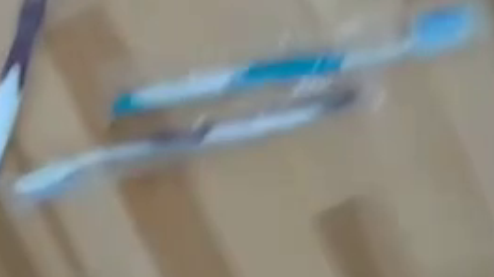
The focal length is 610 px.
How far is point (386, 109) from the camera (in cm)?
31.8
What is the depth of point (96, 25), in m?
0.317
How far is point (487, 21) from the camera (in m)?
0.308
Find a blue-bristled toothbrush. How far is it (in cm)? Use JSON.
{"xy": [444, 27], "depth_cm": 31.0}
